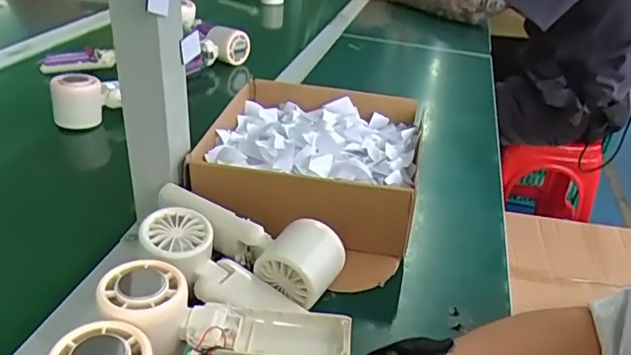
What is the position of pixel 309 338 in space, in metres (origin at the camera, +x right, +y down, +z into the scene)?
(-0.004, 0.110, 0.368)

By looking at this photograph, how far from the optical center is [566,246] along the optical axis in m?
1.32

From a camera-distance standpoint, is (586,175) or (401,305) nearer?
(401,305)

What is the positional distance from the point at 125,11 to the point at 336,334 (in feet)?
0.90

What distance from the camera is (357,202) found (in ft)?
1.48

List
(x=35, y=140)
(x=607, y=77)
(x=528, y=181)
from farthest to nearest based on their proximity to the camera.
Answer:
(x=528, y=181) > (x=607, y=77) > (x=35, y=140)

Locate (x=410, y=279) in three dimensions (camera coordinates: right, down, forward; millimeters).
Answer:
(82, 88, 463)

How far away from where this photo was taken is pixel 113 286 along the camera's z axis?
0.34 meters

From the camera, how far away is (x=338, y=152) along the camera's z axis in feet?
1.68

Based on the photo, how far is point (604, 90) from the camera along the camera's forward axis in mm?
1316

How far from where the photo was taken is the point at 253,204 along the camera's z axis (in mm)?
474

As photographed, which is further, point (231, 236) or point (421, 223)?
point (421, 223)

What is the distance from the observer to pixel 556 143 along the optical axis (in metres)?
1.38

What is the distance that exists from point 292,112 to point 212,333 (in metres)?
0.31

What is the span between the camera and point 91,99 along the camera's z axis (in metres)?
0.66

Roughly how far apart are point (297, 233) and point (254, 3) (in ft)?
3.23

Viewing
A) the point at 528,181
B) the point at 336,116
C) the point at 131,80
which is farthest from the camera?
the point at 528,181

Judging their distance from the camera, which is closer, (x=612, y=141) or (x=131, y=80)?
(x=131, y=80)

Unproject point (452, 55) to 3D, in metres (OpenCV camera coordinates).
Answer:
(0.280, -0.251, 1.103)

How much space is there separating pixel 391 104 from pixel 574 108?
0.89 meters

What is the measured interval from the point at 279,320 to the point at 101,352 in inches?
4.72

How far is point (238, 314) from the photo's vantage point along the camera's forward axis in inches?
14.65

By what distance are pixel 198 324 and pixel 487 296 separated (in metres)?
0.24
